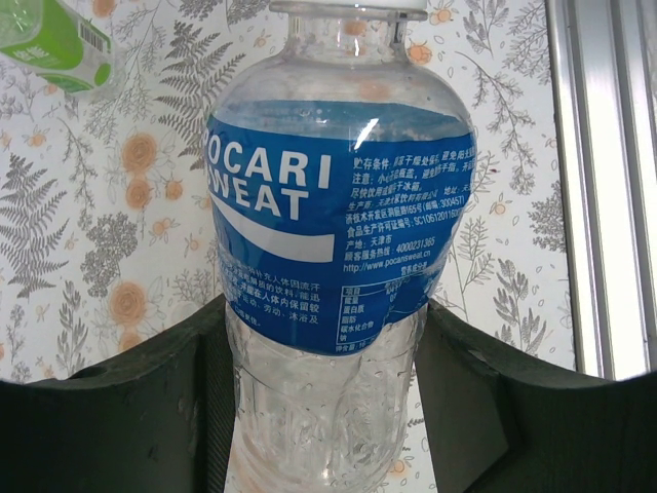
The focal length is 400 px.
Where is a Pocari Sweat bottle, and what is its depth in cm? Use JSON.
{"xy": [341, 153], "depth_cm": 7.0}
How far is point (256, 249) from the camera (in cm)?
8.3
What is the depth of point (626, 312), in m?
0.284
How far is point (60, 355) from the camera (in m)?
0.392
